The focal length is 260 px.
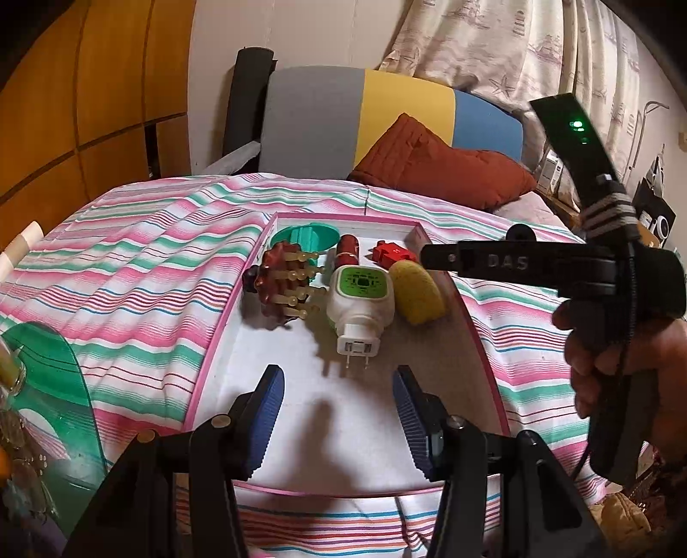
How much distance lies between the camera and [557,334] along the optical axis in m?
0.241

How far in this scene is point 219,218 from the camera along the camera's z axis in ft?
1.131

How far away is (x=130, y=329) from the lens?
189 mm

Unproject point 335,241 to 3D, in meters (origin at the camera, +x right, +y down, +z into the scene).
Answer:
(-0.002, -0.062, 0.279)

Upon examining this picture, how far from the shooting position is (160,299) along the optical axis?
0.222 meters

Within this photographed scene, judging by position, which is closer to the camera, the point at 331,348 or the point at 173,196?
the point at 331,348

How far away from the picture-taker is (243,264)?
0.251 meters

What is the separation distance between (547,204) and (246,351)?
1387mm

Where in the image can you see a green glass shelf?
(56, 386)

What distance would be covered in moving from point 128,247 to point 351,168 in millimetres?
863

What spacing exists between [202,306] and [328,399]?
0.131 m

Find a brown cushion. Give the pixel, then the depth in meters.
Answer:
(442, 172), 0.553 meters

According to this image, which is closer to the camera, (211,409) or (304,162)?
(211,409)

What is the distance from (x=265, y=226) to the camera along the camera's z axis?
11.26 inches

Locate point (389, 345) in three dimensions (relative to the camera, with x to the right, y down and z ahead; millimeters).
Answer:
(41, 37, 207)

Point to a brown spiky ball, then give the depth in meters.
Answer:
[284, 288], 0.185 meters

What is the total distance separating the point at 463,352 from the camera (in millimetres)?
190

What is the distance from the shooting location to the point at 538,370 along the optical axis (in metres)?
0.197

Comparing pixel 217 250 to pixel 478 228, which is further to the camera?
pixel 478 228

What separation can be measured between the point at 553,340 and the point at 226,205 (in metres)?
0.501
